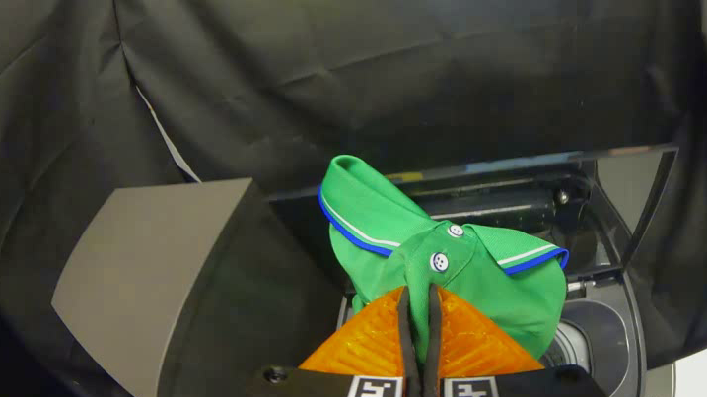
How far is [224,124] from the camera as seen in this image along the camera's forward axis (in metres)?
0.89

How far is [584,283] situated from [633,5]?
768 millimetres

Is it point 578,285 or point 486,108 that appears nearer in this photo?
point 578,285

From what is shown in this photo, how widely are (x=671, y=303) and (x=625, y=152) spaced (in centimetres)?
104.4

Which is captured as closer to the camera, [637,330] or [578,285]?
[637,330]

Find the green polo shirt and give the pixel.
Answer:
(444, 263)

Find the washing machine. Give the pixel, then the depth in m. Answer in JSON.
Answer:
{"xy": [606, 332], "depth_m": 0.262}

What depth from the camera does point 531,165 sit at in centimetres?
22.3

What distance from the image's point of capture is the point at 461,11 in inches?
22.34

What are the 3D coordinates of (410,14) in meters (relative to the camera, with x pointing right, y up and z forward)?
(0.108, 0.474, 0.608)

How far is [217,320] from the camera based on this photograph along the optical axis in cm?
26.2

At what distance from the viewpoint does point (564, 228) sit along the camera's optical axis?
25.5cm

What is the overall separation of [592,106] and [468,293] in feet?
2.66

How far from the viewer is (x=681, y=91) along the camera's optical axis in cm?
50.1

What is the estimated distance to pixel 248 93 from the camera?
830 millimetres

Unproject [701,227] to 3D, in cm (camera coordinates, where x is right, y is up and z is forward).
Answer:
(95.8, -14.5, 50.6)

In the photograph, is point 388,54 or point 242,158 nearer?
point 388,54

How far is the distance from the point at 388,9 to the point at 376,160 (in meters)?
0.46

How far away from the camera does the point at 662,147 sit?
170 millimetres
